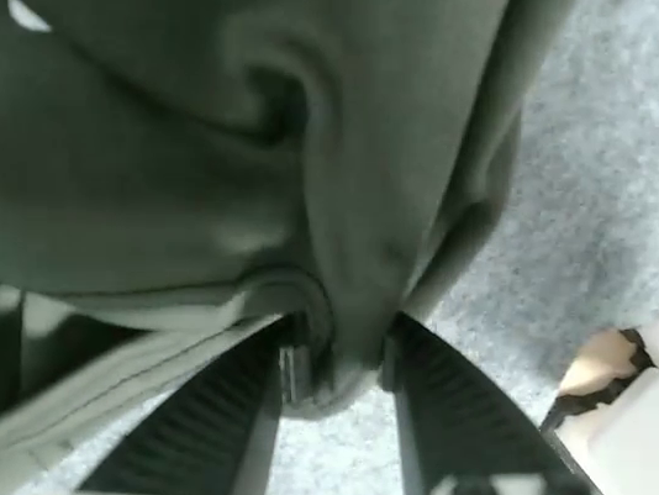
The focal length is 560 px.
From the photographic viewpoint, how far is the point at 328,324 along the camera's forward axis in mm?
136

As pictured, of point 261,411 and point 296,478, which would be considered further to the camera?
point 296,478

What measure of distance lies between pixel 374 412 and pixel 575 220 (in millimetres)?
94

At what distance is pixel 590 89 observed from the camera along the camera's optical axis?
150 millimetres

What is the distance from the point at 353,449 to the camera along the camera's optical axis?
0.20m

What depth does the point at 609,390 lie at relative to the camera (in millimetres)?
230

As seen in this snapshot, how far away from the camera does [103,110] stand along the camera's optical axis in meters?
0.11

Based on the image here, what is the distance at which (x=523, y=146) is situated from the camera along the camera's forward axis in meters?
0.15

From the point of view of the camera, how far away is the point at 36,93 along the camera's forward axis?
0.361 ft

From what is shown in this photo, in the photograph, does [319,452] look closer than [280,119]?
No

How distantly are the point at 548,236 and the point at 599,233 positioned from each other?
0.061 feet

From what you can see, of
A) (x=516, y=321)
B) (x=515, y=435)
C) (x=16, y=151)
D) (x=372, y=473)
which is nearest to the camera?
(x=515, y=435)

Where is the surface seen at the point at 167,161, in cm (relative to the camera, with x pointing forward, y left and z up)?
(11.9, 3.4, 1.8)

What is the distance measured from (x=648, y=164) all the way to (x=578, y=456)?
0.414 feet

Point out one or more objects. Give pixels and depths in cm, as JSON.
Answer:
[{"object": "olive shirt", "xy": [196, 158], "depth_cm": 12.1}]

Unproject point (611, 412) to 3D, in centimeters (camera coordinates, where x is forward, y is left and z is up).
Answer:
(20.2, -10.2, -6.0)

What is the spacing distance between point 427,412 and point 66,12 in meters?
0.10

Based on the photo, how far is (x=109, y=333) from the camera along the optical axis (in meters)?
0.14
